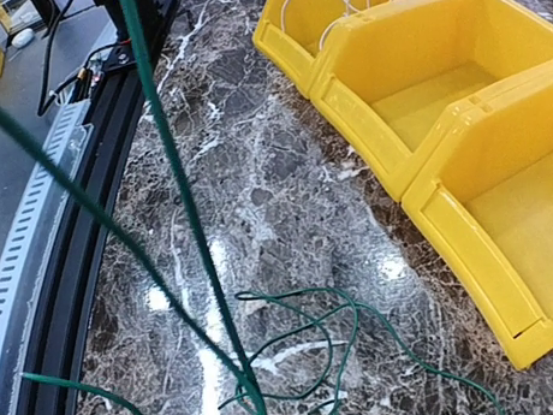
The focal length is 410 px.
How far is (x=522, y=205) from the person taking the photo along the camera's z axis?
0.805ft

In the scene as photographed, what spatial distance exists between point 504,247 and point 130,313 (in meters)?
0.252

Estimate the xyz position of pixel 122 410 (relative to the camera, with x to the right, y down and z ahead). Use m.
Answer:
(-0.098, 0.127, 0.225)

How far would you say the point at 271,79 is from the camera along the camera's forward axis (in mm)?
385

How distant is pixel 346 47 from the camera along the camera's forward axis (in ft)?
0.916

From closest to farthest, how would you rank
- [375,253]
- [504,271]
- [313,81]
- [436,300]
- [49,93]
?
[504,271] → [436,300] → [375,253] → [313,81] → [49,93]

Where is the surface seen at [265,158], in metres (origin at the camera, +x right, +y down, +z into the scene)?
(-0.009, -0.039, 0.325)

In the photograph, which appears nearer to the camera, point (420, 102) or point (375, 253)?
point (375, 253)

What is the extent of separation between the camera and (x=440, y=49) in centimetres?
31.5

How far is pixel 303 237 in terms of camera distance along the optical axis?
0.273 metres

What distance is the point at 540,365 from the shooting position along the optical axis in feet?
0.617

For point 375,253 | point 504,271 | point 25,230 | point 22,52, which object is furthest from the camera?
point 22,52

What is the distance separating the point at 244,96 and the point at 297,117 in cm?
6.4

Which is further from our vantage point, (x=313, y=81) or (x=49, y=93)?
(x=49, y=93)

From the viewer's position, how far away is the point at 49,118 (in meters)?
0.450

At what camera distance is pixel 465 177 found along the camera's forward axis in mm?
232

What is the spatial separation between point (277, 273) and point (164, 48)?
1.168 feet

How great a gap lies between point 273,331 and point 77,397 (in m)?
0.143

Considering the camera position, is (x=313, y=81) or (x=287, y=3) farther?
(x=287, y=3)

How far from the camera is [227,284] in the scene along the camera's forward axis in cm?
26.4

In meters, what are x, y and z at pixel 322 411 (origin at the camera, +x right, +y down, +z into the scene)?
(0.026, 0.110, 0.204)

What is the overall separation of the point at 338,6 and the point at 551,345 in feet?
1.152

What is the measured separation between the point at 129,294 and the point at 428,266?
204mm
